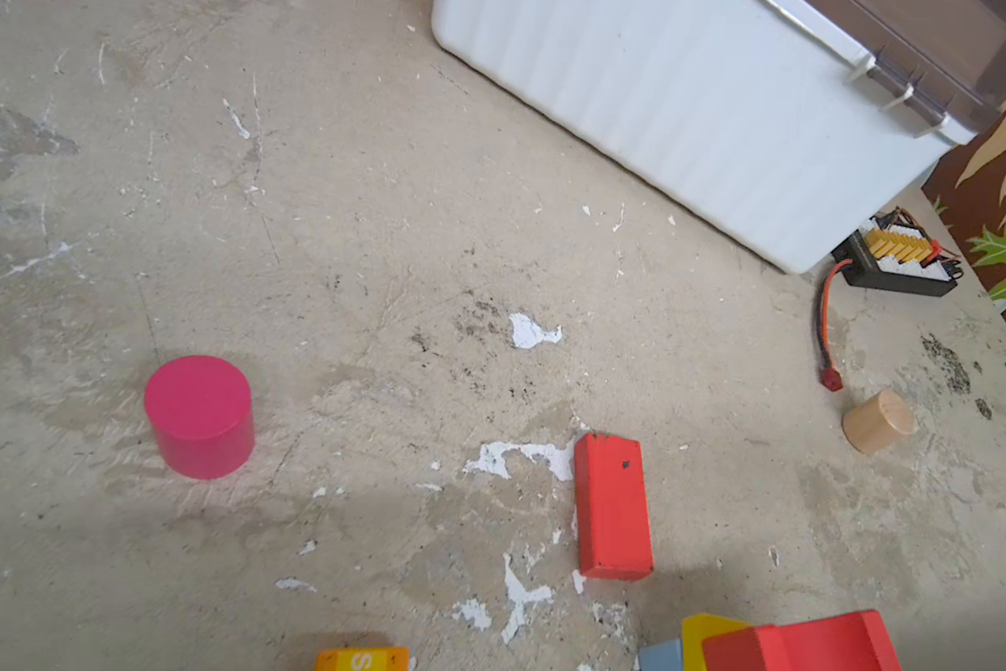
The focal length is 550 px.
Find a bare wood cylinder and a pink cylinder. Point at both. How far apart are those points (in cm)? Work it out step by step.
Bare wood cylinder: pixel (877, 420), depth ≈ 34.0 cm
Pink cylinder: pixel (200, 415), depth ≈ 17.4 cm
Offset across the image ≈ 31.2 cm
Depth offset = 34.0 − 17.4 = 16.6 cm
Straight-line distance = √(offset across the image² + depth offset²) = √(31.2² + 16.6²) = 35.3 cm
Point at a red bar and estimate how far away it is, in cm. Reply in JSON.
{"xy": [611, 506], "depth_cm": 24.2}
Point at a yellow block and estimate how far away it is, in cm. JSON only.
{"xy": [692, 655], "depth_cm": 20.0}
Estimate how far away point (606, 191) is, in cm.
37.1
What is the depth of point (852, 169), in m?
0.34
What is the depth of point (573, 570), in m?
0.24
